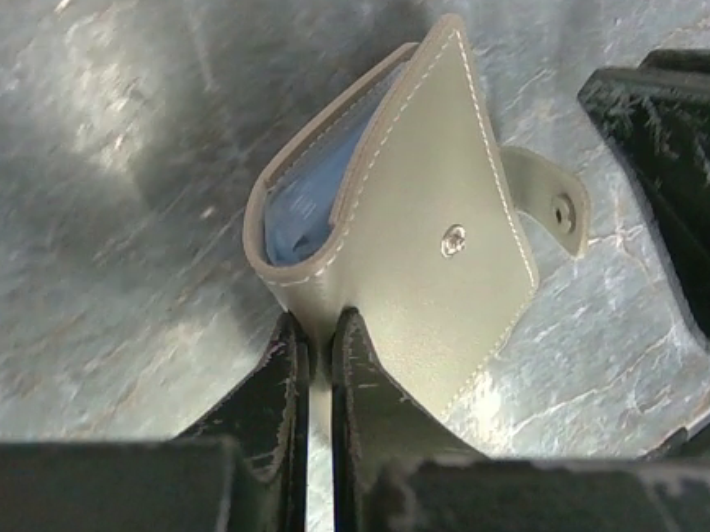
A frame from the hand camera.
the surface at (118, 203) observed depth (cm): 13.1
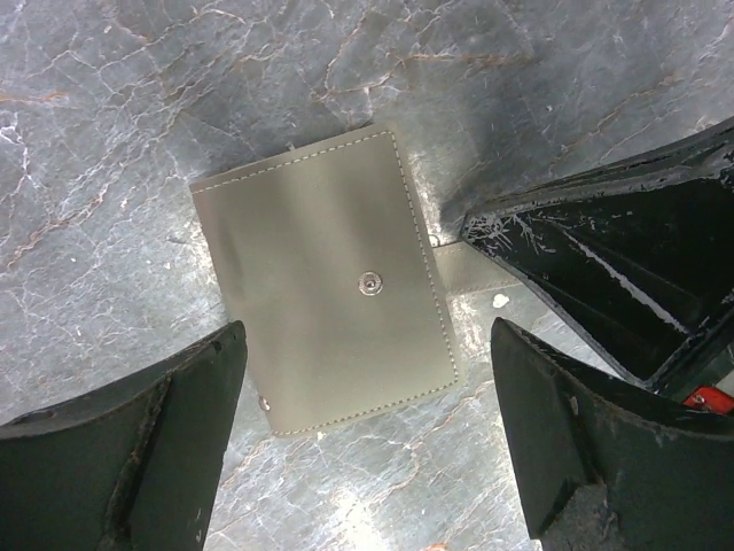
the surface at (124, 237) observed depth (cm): 16.8
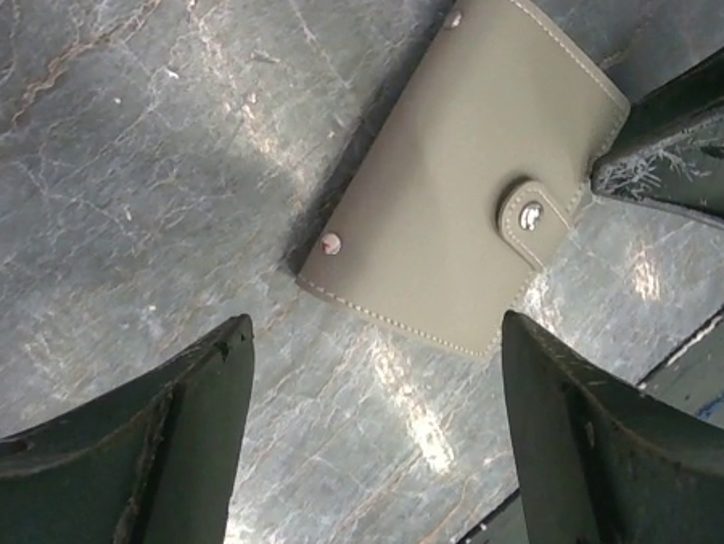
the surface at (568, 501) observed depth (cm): 9.6
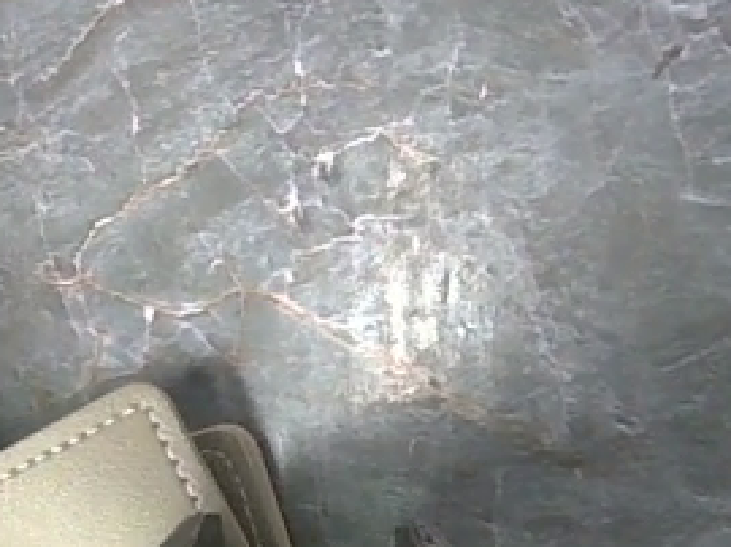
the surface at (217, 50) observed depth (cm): 15.3
